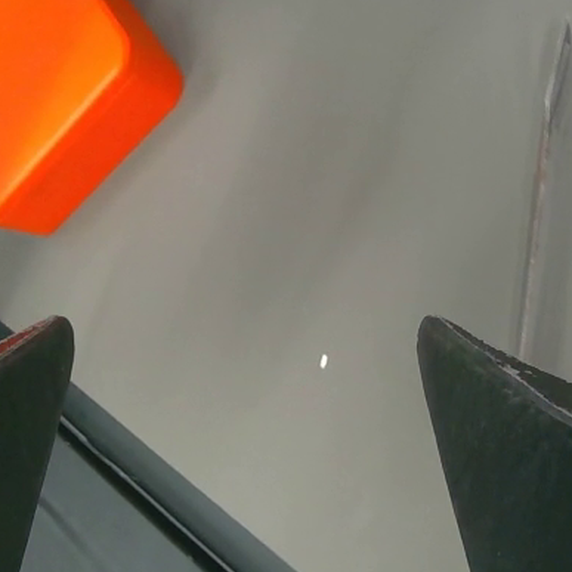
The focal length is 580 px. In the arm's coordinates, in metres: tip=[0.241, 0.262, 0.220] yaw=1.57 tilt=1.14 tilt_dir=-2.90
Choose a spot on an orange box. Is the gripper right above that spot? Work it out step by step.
Orange box: at (43, 80)
Going straight down, the gripper lands at: (414, 351)
Offset right in the picture: about -0.234 m
Offset up in the picture: about 0.189 m
Picture right, in the arm's axes = (cos(yaw), sin(yaw)) = (cos(1.57), sin(1.57)) = (0.001, 1.000)
Picture up, in the arm's axes = (-sin(yaw), cos(yaw)) = (-1.000, 0.001)
Move = offset right * picture right + offset up * picture up = -0.234 * (0.001, 1.000) + 0.189 * (-1.000, 0.001) = (-0.189, -0.234) m
Goal = tip + move = (0.241, 0.262) + (-0.189, -0.234) = (0.052, 0.028) m
Distance to move = sqrt((-0.189)^2 + (-0.234)^2) = 0.301 m
Lined up (within 0.02 m)? 0.301 >= 0.02, so no
